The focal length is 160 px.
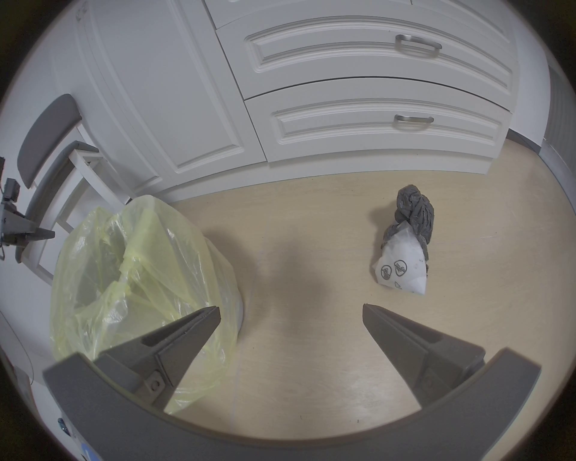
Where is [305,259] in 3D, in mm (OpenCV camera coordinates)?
(37, 59, 320)

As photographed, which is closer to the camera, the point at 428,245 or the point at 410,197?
the point at 410,197

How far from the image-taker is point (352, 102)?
10.60 inches

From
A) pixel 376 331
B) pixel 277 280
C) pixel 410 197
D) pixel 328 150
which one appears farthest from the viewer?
pixel 328 150

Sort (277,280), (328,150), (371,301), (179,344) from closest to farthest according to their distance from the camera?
1. (179,344)
2. (371,301)
3. (277,280)
4. (328,150)

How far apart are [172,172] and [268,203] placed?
1.327ft

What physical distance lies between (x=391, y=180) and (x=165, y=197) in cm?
90.7

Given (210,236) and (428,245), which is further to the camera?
(210,236)

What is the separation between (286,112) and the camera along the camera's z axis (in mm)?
311

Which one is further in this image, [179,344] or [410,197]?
[410,197]

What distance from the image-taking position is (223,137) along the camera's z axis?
37.3 cm

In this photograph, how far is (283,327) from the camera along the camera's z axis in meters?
0.252

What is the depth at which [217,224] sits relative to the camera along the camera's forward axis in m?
0.457

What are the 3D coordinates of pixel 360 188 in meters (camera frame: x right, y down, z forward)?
(0.200, -0.117, 0.398)

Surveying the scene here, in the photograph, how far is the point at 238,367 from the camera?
0.725ft

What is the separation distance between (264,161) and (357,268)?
381 mm

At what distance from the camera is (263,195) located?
0.482 metres

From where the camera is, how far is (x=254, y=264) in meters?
0.346

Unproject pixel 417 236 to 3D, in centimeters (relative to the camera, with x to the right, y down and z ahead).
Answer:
(21.2, 1.0, 20.9)

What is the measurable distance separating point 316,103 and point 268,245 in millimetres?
347

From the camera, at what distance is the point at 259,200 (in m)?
0.471

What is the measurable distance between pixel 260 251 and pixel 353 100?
407 millimetres

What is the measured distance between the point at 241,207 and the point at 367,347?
1.534ft
